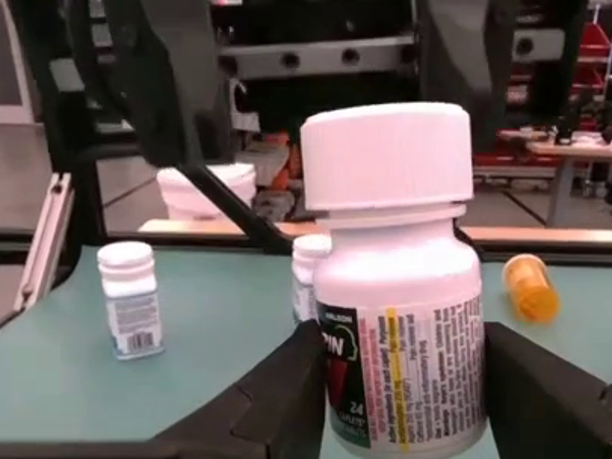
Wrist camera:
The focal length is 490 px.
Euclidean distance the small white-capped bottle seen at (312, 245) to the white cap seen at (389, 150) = 32 centimeters
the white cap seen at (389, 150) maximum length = 3 centimeters
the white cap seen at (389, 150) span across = 2 centimeters
